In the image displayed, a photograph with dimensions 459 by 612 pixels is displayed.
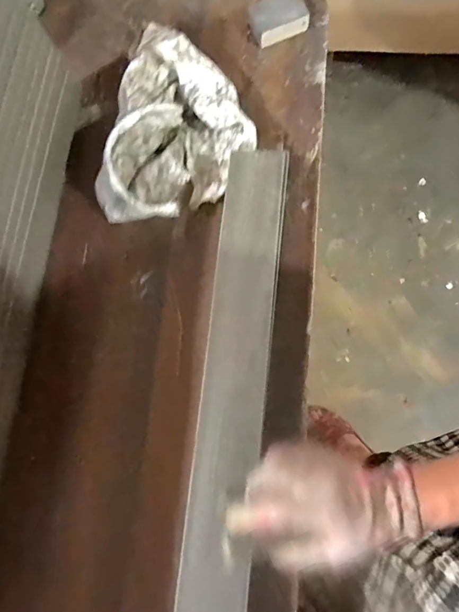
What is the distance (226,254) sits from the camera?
43.6 cm

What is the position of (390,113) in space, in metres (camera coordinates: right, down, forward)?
(0.507, -0.608, 1.338)

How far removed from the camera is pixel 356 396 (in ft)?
3.993

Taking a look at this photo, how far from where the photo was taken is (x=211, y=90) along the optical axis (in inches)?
19.64

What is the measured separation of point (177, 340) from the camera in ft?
1.573

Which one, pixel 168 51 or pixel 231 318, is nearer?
pixel 231 318

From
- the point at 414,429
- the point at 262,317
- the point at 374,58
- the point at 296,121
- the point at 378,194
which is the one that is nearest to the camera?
the point at 262,317

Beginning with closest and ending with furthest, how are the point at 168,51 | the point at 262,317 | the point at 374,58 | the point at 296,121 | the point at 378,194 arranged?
the point at 262,317, the point at 168,51, the point at 296,121, the point at 378,194, the point at 374,58

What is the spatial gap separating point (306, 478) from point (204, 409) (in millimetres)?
114

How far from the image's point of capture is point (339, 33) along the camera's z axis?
55.92 inches

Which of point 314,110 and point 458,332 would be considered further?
point 458,332

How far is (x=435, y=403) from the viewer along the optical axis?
1221 millimetres

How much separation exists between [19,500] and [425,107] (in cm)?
147.8

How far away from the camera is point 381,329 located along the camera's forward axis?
126.5cm

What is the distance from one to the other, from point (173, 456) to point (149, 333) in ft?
0.453

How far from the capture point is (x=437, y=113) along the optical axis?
132.9 centimetres

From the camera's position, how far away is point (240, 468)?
1.269ft

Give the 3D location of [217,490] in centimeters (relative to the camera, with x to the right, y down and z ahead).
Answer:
(-1.1, 16.6, 38.2)

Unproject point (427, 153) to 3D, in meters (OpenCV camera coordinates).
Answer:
(0.621, -0.480, 1.331)

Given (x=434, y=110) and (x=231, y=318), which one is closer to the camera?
(x=231, y=318)

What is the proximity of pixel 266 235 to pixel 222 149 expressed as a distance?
14.6 cm

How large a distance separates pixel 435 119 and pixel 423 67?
0.929 feet

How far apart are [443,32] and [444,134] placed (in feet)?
1.231
